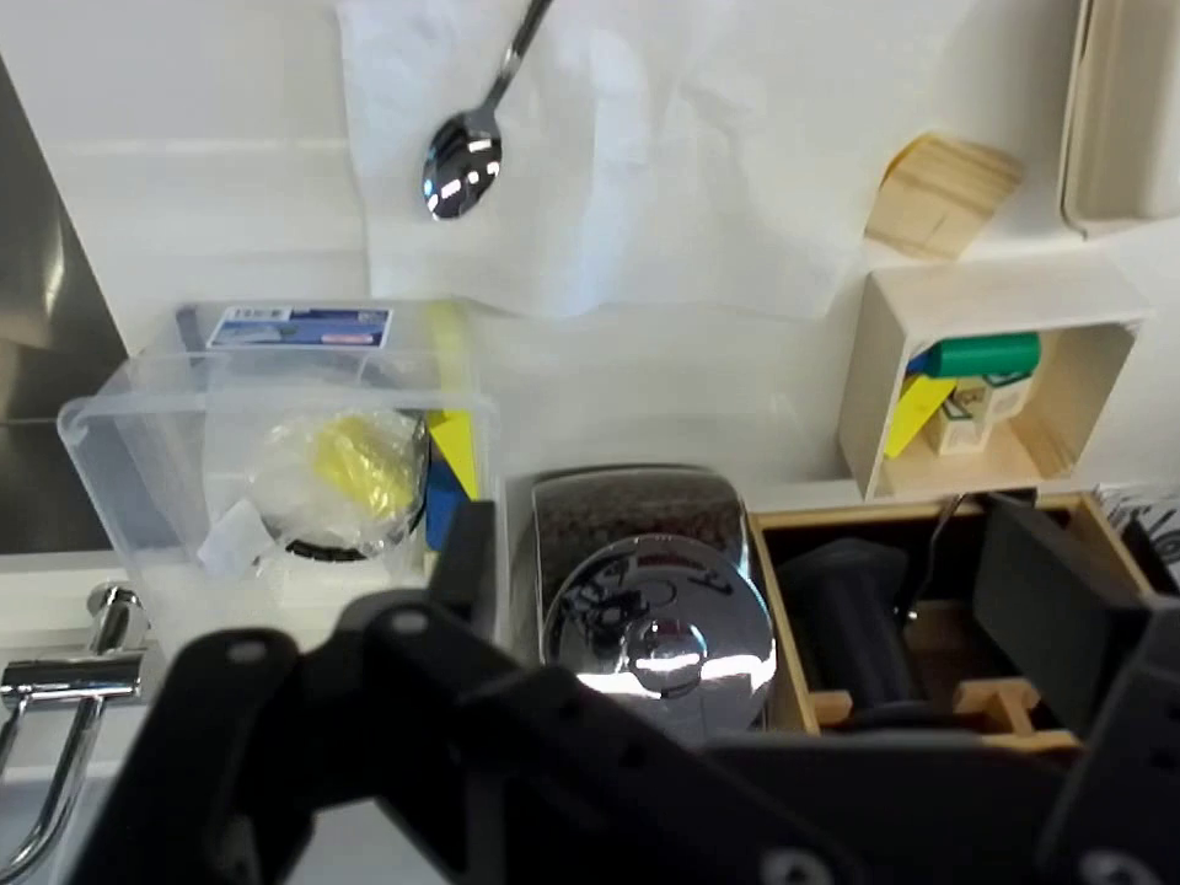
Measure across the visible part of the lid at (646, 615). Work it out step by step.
Physical span ≈ 12.2 cm
Opposite edges: (573, 573), (768, 685)
Apparent span = √((768 - 573)² + (685 - 573)²) = 225 px
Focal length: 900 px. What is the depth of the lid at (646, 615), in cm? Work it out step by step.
Distance = focal length × physical span / apparent span = 900 × 12.2 / 225 = 48.8 cm
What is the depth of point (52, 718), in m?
0.628
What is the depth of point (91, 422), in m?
0.424
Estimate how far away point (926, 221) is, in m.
0.486
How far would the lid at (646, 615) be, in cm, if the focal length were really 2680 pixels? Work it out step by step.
Distance = focal length × physical span / apparent span = 2680 × 12.2 / 225 = 145.3 cm
